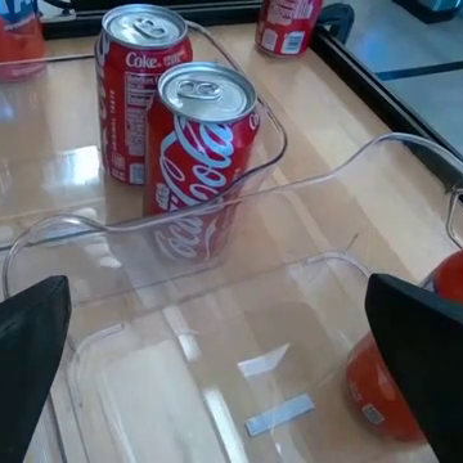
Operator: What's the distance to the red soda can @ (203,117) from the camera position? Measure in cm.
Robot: About 21 cm.
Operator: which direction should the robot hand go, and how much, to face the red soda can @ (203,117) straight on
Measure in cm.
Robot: 0 cm to the left and 4 cm up should do it.
